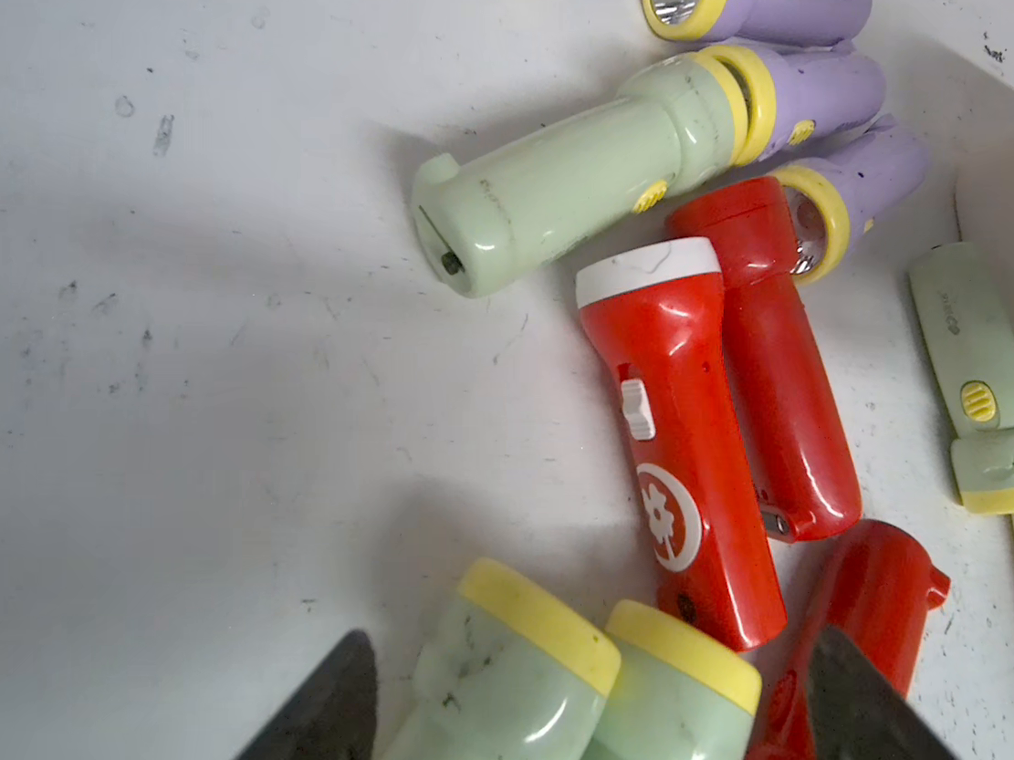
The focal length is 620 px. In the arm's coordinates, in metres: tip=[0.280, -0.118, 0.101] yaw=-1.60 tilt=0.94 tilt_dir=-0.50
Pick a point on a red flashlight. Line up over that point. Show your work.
Red flashlight: pixel (650, 299)
Where the gripper would land: (454, 613)
Error right in the image ≈ 0.050 m
Error up in the image ≈ 0.077 m
Image right, in the arm's axes = (cos(yaw), sin(yaw)) = (cos(-1.60), sin(-1.60)) = (-0.029, -1.000)
Image up, in the arm's axes = (-sin(yaw), cos(yaw)) = (1.000, -0.029)
Move = error right × image right + error up × image up = 0.050 × (-0.029, -1.000) + 0.077 × (1.000, -0.029) = (0.076, -0.052) m
New position = tip + move = (0.280, -0.118) + (0.076, -0.052) = (0.356, -0.170) m
Length of the move = √(0.076² + (-0.052)²) = 0.092 m
Lined up already (within 0.02 m)? 0.092 ≥ 0.02, so no
